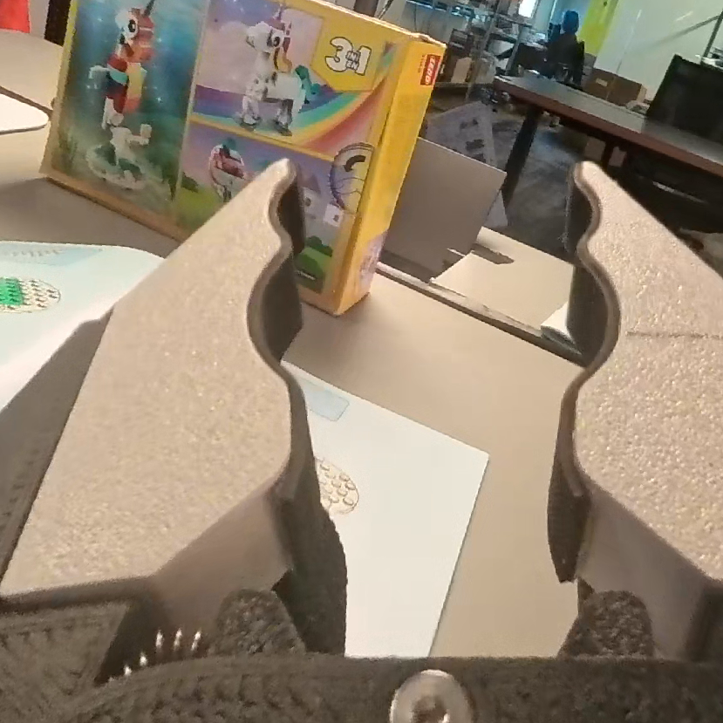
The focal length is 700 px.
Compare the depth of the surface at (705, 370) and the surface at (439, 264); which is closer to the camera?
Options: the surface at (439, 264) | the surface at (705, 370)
the surface at (705, 370)
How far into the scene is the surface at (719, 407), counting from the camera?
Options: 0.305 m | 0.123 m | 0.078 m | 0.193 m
0.078 m
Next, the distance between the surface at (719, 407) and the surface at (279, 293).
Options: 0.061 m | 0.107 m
0.061 m
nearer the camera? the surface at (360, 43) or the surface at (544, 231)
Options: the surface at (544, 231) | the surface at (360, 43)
the surface at (360, 43)
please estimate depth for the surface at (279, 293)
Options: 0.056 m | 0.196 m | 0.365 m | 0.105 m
0.105 m
